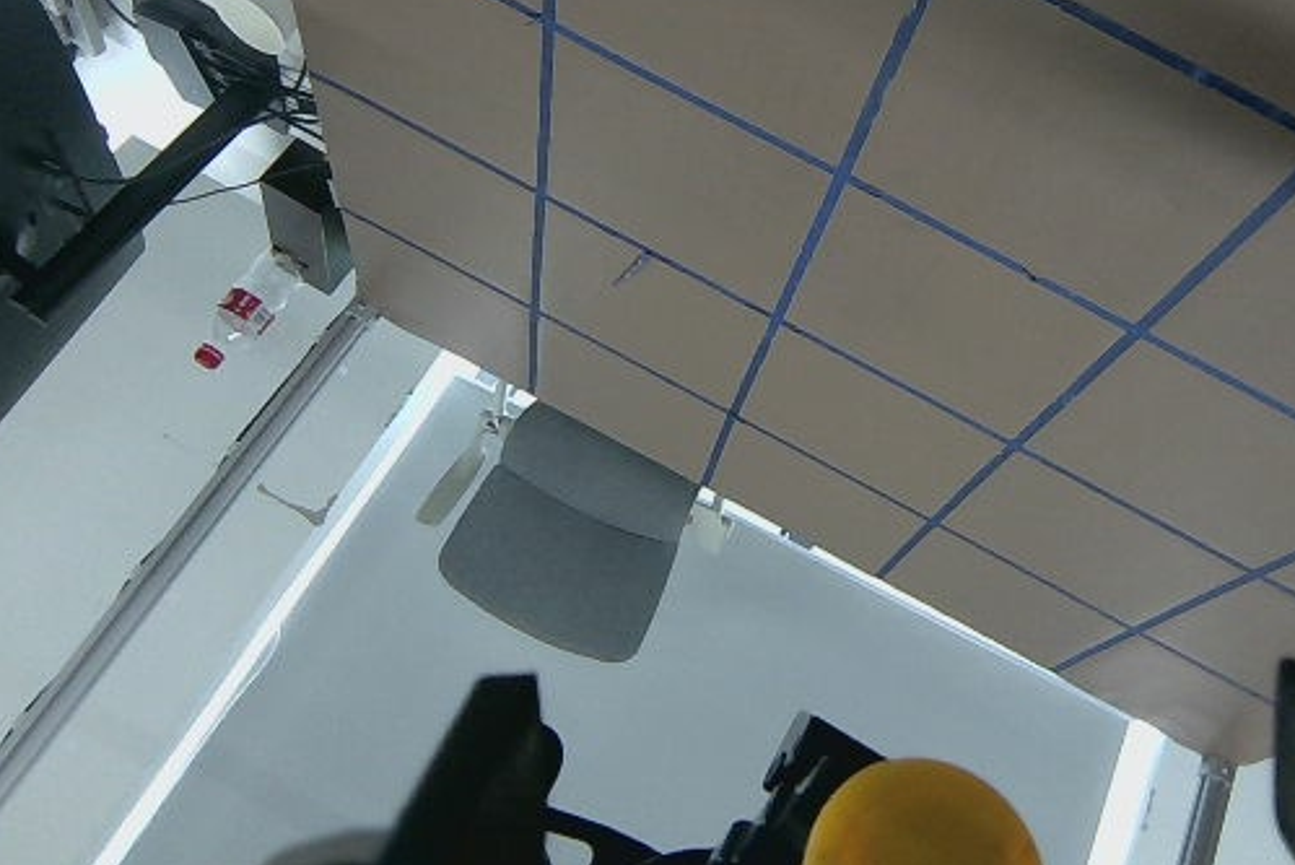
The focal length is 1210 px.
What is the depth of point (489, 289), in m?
1.290
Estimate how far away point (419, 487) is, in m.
2.283
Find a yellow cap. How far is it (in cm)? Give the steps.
Position in the image: (907, 816)
Endpoints: (818, 819), (1021, 819)
Size in pixels = 1021 − 818 = 203 px
Actual size ≈ 4.1 cm
Depth = focal length × actual size ÷ size in pixels = 1210 × 4.1 ÷ 203 = 24.4 cm
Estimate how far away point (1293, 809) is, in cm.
14.1
